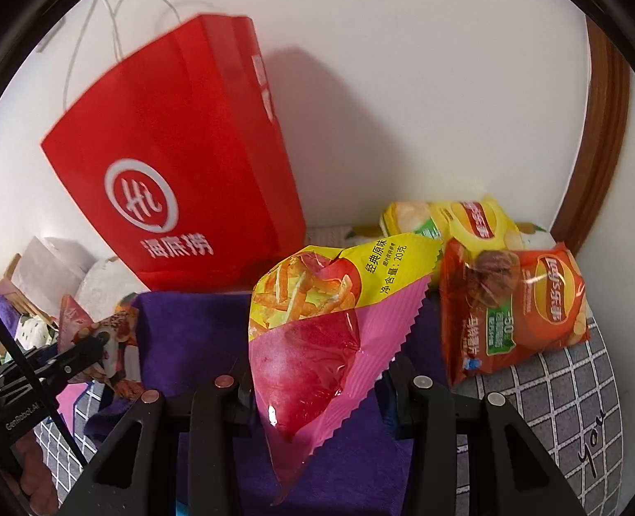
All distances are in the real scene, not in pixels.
Q: Report the point-to-point distance between pixel (x=213, y=350) and pixel (x=366, y=134). Reply in plain English.
A: About 0.289 m.
Q: I need to know which is nearer the camera, pixel (x=243, y=428) or pixel (x=213, y=350). Reply in plain English.
A: Pixel (x=243, y=428), by the look of it.
Q: How far is pixel (x=198, y=267) located from pixel (x=484, y=131)? Reply in plain English.
A: The distance is about 0.373 m.
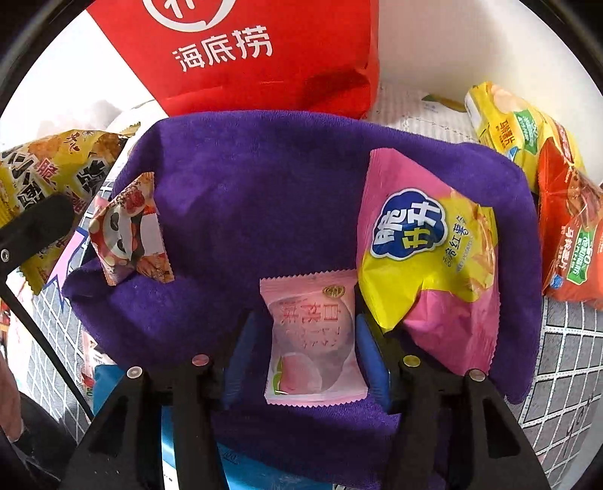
Q: Report the point-to-point distance between pixel (x=259, y=355) and pixel (x=338, y=377). Reply in plain English.
A: About 0.047 m.
Q: I need to know which is nearer the camera, pixel (x=473, y=310) or pixel (x=259, y=355). Reply in plain English.
A: Pixel (x=473, y=310), by the look of it.
Q: How far is pixel (x=227, y=347) located from pixel (x=185, y=336)? Reply in plain English.
A: The distance is about 0.079 m.
